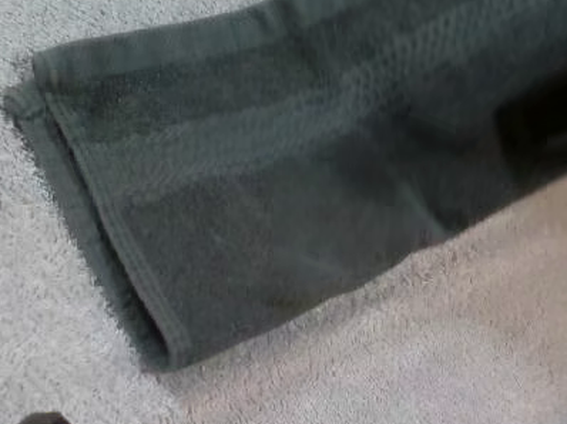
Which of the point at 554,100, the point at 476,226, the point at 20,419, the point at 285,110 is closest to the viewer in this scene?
the point at 20,419

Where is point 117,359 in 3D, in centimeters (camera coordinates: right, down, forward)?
(-6.1, 5.4, 31.9)

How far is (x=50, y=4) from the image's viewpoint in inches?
13.93

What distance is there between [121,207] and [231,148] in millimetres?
66

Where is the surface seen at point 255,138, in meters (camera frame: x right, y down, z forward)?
(-0.013, -0.033, 0.397)

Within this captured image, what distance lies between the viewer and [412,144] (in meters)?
0.42

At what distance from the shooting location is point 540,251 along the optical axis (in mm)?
508

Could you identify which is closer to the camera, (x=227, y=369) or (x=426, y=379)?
(x=227, y=369)

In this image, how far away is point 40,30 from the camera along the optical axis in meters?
0.35

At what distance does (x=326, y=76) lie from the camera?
0.43m

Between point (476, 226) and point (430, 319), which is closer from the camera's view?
point (430, 319)

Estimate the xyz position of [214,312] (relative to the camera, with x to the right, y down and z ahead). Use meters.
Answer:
(-0.028, 0.041, 0.350)

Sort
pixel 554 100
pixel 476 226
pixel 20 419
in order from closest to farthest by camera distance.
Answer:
pixel 20 419, pixel 554 100, pixel 476 226

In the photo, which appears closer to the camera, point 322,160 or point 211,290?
point 211,290

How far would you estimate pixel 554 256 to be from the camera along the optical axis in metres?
0.51

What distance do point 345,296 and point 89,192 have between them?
0.13 m

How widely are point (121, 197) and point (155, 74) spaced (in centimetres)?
6.1

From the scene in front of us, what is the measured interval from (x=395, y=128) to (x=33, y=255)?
189 millimetres

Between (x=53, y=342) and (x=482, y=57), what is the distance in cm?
21.8

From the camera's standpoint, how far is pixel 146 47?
375 millimetres

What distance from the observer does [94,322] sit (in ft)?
1.05

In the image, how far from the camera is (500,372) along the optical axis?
451mm

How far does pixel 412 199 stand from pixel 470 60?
0.08m
